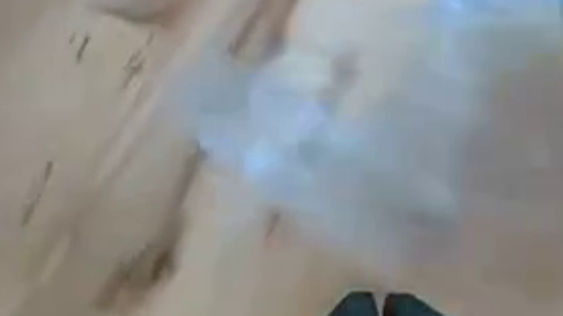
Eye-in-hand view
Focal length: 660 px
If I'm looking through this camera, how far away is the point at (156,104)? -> 24.6 cm
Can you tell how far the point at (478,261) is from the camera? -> 22.2 cm
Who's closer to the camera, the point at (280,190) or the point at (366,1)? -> the point at (280,190)
